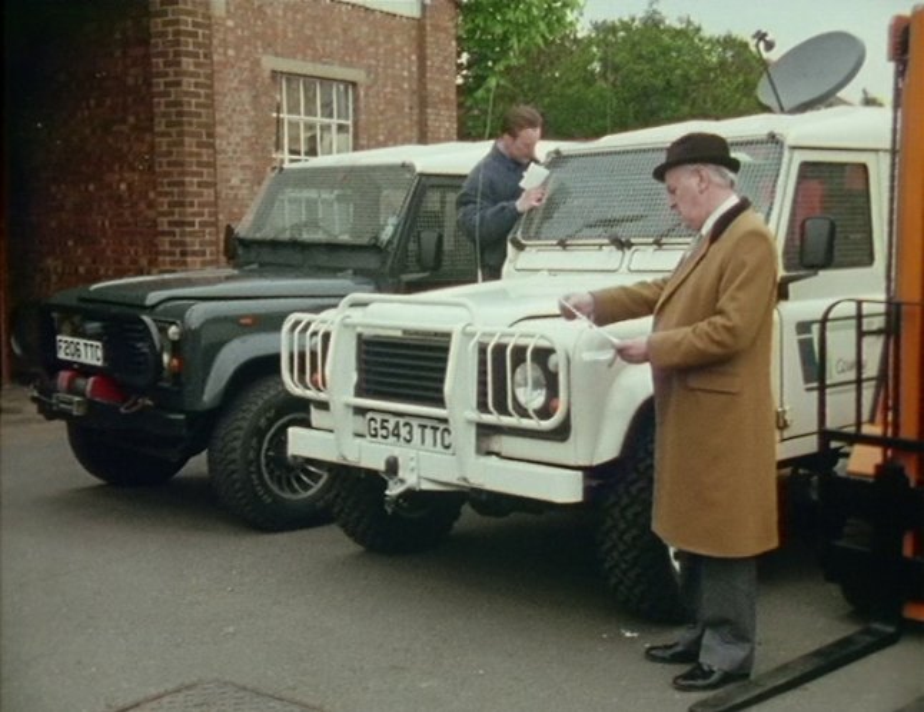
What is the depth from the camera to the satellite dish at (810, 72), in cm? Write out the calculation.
Edges: (762, 103), (863, 42)
Physical size parallel to the image plane ≈ 42.8 cm
Size in pixels = √((863 − 762)² + (103 − 42)²) = 118 px
Focal length ≈ 1420 px
Distance from the camera = focal length × physical size / size in pixels = 1420 × 42.8 / 118 = 515.1 cm
